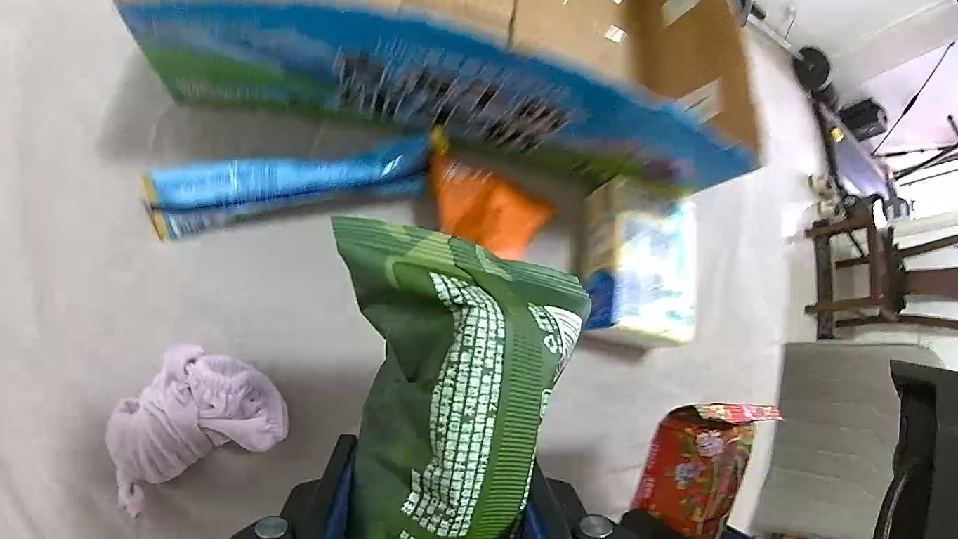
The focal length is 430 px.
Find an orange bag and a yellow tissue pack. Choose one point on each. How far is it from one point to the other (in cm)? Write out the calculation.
Orange bag: at (489, 206), depth ≈ 17.8 cm
Yellow tissue pack: at (645, 269), depth ≈ 17.9 cm
Offset across the image ≈ 7.7 cm
Depth offset = 17.9 − 17.8 = 0.1 cm
Distance = √(offset across the image² + depth offset²) = √(7.7² + 0.1²) = 7.7 cm
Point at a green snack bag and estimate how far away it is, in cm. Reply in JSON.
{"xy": [461, 416], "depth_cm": 8.0}
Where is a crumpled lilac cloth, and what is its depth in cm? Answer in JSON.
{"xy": [193, 416], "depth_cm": 15.0}
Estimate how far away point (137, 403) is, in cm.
14.7
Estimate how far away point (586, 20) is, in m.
0.20
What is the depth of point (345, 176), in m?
0.16
